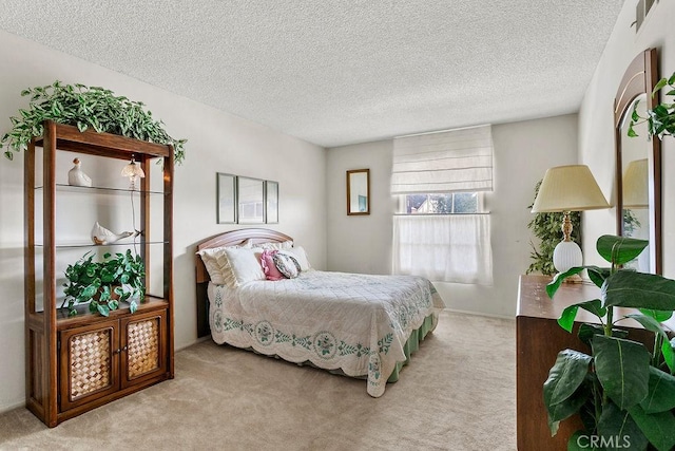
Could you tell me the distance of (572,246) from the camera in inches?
87.5

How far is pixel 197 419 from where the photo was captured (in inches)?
85.4

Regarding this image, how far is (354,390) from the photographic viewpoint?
2.56m

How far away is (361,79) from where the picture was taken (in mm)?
3068

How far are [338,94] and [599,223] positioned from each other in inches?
104

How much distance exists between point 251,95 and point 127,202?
5.16 feet

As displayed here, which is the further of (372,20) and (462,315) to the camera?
(462,315)

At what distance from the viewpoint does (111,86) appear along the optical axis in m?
2.88

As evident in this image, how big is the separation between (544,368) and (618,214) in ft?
4.31

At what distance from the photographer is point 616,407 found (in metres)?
0.97

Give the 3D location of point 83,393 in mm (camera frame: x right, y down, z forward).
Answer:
(-1707, 1129, 2250)

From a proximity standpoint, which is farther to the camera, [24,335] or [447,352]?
[447,352]

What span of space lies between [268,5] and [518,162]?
3.68 metres

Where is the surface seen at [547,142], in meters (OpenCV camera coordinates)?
(2.66, -1.05, 4.23)

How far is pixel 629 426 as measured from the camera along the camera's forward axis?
922 millimetres

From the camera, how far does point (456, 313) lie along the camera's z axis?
4.71 metres

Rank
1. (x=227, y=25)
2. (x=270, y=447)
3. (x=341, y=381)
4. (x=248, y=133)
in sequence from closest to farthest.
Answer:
(x=270, y=447) → (x=227, y=25) → (x=341, y=381) → (x=248, y=133)

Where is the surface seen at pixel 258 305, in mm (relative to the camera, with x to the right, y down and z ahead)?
(-744, 759, 3164)

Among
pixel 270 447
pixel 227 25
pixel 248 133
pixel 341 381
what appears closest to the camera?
pixel 270 447

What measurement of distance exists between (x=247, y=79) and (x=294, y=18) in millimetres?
1057

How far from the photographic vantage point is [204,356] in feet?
10.6

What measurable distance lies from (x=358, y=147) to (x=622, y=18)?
372 cm

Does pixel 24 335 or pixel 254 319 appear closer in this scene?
pixel 24 335
